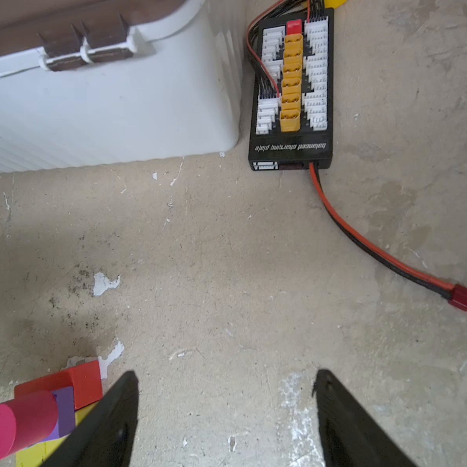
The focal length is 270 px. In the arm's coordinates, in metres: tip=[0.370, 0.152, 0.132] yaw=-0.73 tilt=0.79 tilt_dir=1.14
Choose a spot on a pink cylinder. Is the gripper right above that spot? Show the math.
Pink cylinder: pixel (19, 424)
Where the gripper would land: (265, 347)
Gap right in the picture ≈ -0.144 m
Gap up in the picture ≈ -0.038 m
Picture right, in the arm's axes = (cos(yaw), sin(yaw)) = (cos(-0.73), sin(-0.73)) = (0.745, -0.667)
Picture up, in the arm's axes = (-sin(yaw), cos(yaw)) = (0.667, 0.745)
Move = gap right × picture right + gap up × picture up = -0.144 × (0.745, -0.667) + (-0.038) × (0.667, 0.745) = (-0.133, 0.068) m
Target = tip + move = (0.370, 0.152) + (-0.133, 0.068) = (0.237, 0.220) m
Length of the move = √((-0.133)² + 0.068²) = 0.149 m
Lined up (within 0.02 m)? 0.149 ≥ 0.02, so no
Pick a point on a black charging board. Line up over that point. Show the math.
Black charging board: pixel (294, 90)
Where the gripper would land: (265, 347)
Gap right in the picture ≈ 0.036 m
Gap up in the picture ≈ 0.192 m
Picture right, in the arm's axes = (cos(yaw), sin(yaw)) = (cos(-0.73), sin(-0.73)) = (0.745, -0.667)
Picture up, in the arm's axes = (-sin(yaw), cos(yaw)) = (0.667, 0.745)
Move = gap right × picture right + gap up × picture up = 0.036 × (0.745, -0.667) + 0.192 × (0.667, 0.745) = (0.155, 0.119) m
Target = tip + move = (0.370, 0.152) + (0.155, 0.119) = (0.525, 0.271) m
Length of the move = √(0.155² + 0.119²) = 0.195 m
Lined up before the move (within 0.02 m)? 0.195 ≥ 0.02, so no
